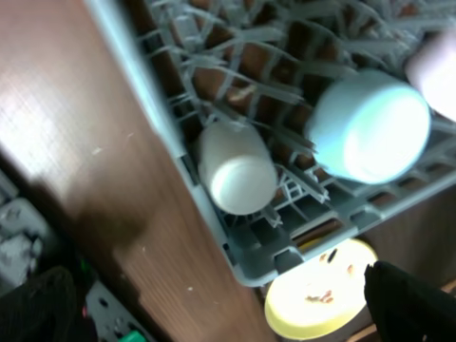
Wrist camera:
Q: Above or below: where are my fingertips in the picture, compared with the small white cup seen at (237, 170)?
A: below
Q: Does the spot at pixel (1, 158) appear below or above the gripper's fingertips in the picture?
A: above
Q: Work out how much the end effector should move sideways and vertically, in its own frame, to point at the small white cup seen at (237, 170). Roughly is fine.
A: 2 centimetres right, then 4 centimetres down
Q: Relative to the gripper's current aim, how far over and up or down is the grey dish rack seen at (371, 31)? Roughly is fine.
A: 17 centimetres right, then 6 centimetres up
